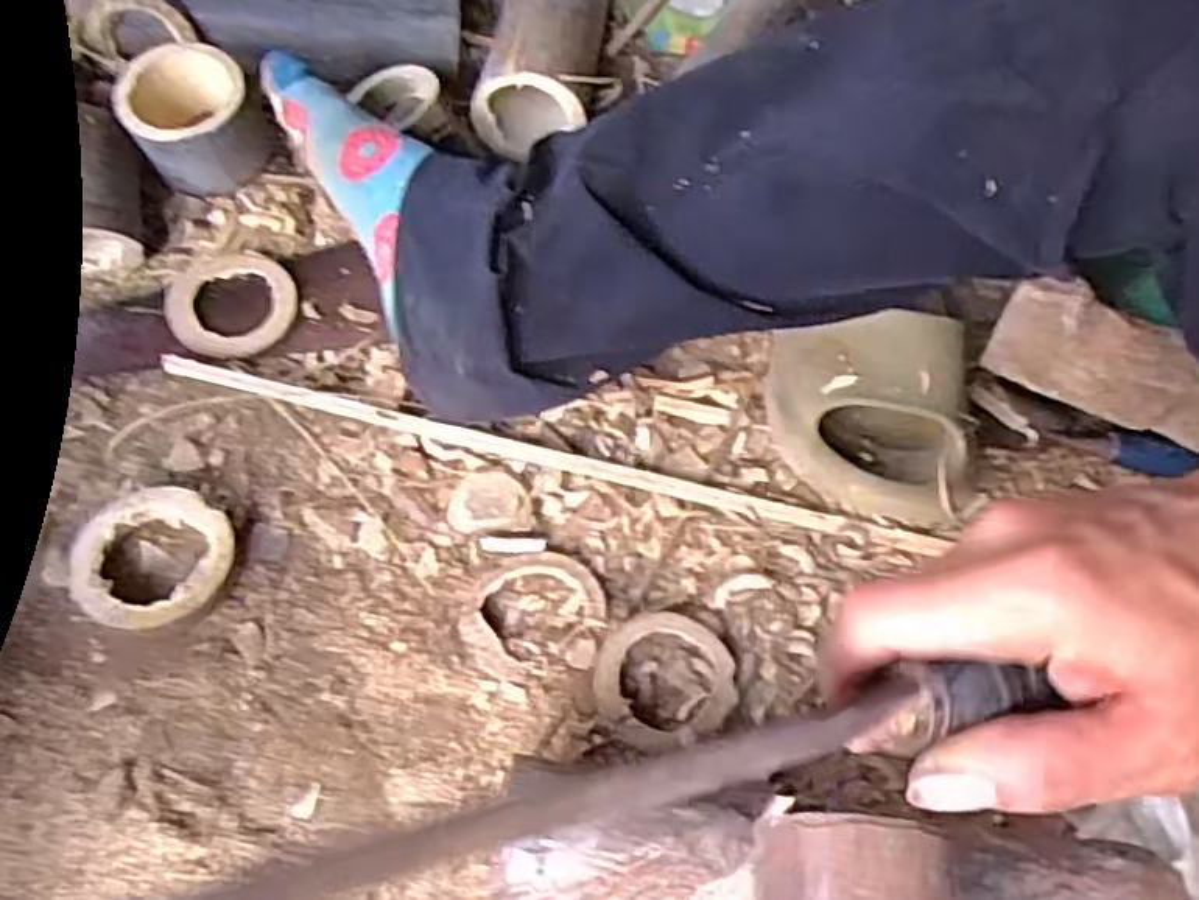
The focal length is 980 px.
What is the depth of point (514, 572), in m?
0.480
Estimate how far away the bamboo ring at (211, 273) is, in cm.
56.6
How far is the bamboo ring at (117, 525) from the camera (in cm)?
47.6
